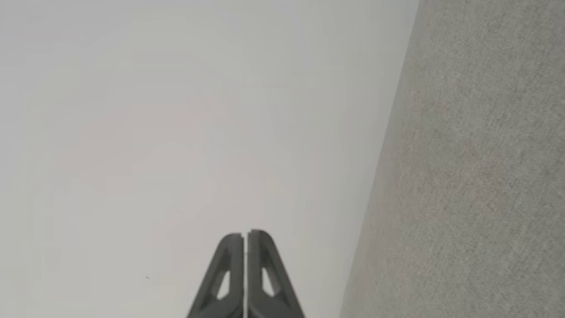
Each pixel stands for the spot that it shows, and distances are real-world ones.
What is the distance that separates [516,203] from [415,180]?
4.88 inches

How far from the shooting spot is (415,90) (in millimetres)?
359

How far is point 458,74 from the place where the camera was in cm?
28.4

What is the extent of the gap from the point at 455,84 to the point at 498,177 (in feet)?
0.27

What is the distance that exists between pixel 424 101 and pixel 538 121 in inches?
5.28

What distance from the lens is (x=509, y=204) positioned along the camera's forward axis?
0.722 feet

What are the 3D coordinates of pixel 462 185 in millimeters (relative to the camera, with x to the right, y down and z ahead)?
(111, 16, 266)

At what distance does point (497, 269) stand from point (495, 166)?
0.180ft

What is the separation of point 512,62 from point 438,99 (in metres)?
0.08

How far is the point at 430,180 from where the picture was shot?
0.31 m

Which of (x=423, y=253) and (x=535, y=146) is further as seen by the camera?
(x=423, y=253)

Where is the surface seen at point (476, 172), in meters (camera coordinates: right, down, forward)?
(0.113, 0.008, 0.252)

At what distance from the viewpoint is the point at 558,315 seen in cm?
18.6

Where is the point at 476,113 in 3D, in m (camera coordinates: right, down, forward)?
(0.115, -0.027, 0.258)

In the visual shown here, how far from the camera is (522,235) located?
20.9 centimetres

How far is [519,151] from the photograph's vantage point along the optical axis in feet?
0.71

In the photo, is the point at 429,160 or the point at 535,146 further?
the point at 429,160

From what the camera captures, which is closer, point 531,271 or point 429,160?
point 531,271

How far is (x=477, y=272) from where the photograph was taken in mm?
244

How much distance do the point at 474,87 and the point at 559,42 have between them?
0.07 metres

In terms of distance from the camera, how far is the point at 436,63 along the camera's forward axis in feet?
1.05
